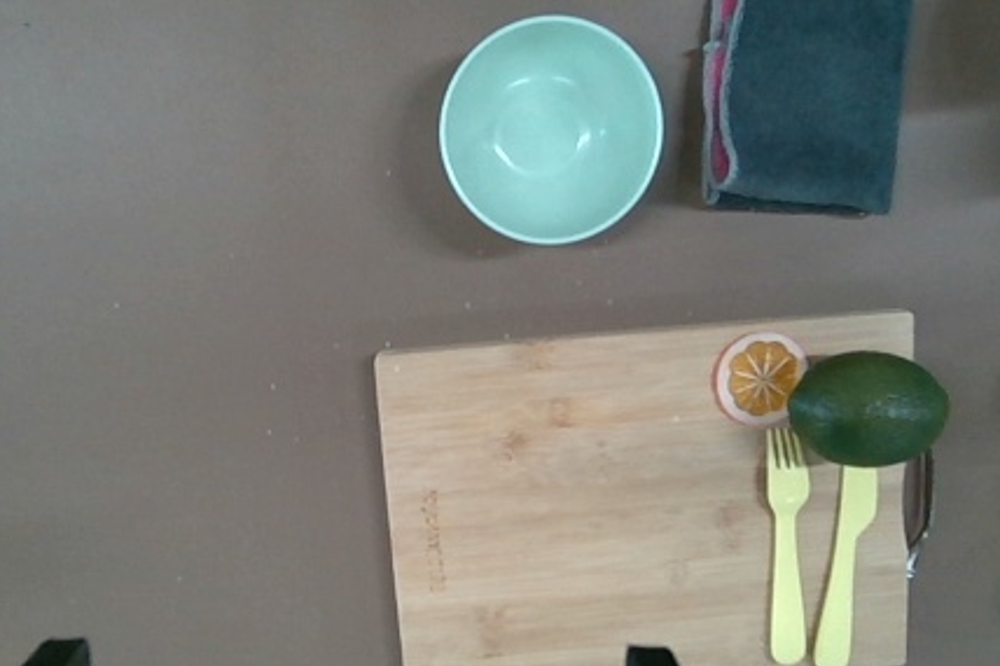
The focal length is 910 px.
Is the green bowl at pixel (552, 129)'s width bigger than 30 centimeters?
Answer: no
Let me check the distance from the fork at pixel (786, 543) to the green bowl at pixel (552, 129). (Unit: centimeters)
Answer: Close to 29.8 centimeters.
